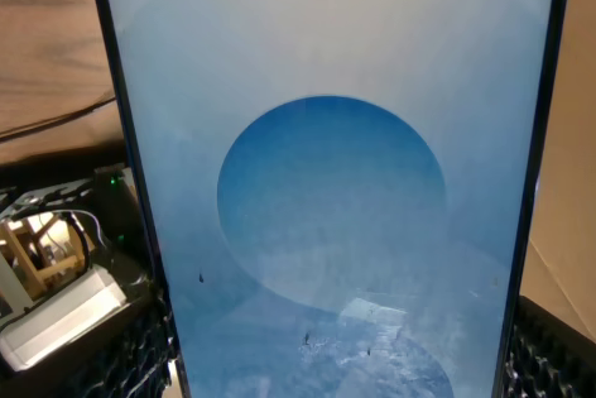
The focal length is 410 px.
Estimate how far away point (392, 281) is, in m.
0.082
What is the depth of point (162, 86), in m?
0.072
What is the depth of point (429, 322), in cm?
8.5
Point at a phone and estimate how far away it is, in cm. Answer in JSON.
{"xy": [333, 68], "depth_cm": 6.9}
